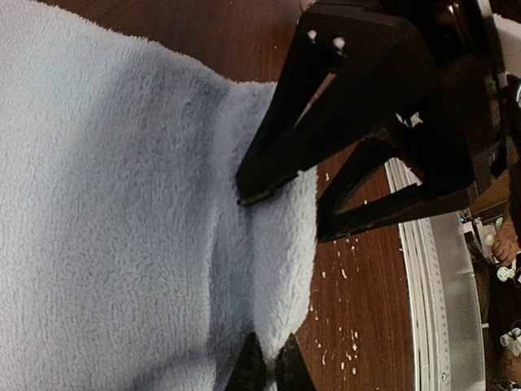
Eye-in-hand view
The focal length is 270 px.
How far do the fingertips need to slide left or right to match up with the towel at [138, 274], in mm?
Maybe 42 millimetres left.

